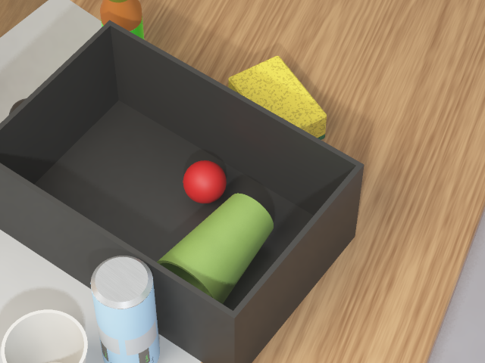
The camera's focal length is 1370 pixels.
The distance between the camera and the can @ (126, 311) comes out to 1.2 metres.
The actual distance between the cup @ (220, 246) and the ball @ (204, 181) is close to 0.1 metres.
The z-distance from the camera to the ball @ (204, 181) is 1.3 metres.
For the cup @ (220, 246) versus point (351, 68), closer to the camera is the cup @ (220, 246).
